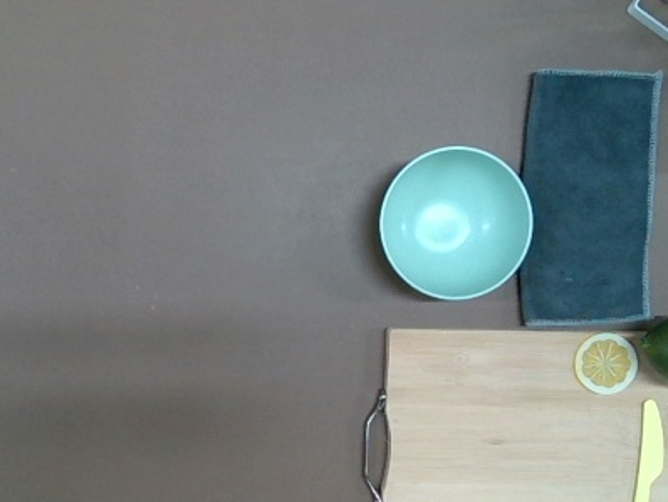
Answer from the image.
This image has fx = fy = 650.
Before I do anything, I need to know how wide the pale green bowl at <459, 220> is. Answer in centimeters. I'd say 13 centimeters.
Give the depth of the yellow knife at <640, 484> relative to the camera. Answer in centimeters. Roughly 61 centimeters from the viewpoint.
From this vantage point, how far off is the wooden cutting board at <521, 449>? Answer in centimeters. The camera is 61 centimeters from the wooden cutting board at <521, 449>.
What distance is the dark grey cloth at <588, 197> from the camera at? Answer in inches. It's 24 inches away.
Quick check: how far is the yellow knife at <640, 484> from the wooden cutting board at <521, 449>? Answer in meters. They're about 0.12 meters apart.
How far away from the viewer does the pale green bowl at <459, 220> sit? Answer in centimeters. Roughly 60 centimeters from the viewpoint.
